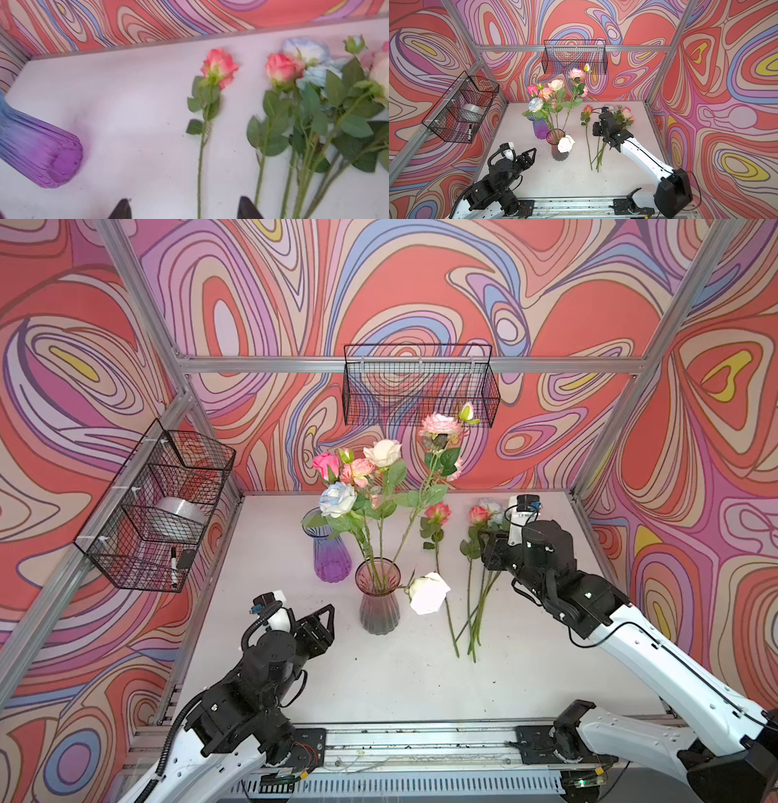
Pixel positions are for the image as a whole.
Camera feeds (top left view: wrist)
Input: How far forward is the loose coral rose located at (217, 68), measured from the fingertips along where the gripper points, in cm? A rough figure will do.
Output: 37 centimeters
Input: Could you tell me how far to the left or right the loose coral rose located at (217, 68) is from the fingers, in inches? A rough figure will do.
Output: 3 inches right
